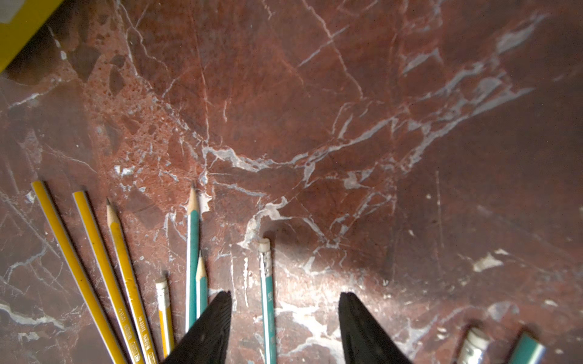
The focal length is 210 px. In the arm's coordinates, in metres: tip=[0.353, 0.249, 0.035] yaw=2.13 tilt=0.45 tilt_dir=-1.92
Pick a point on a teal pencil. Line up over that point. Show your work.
Teal pencil: at (268, 298)
Spot straight below the gripper: (299, 269)
Gap right in the picture ≈ -0.018 m
Gap up in the picture ≈ -0.019 m
Picture right, in the arm's axes = (cos(yaw), sin(yaw)) = (cos(2.13), sin(2.13)) = (-0.531, 0.848)
Picture up, in the arm's axes = (-sin(yaw), cos(yaw)) = (-0.848, -0.531)
Move = gap right × picture right + gap up × picture up = -0.018 × (-0.531, 0.848) + (-0.019) × (-0.848, -0.531) = (0.026, -0.005) m
New position = tip + move = (0.353, 0.249) + (0.026, -0.005) = (0.379, 0.244) m
Distance to move = √(0.026² + (-0.005)²) = 0.026 m
Already lined up (within 0.02 m)? 0.026 ≥ 0.02, so no
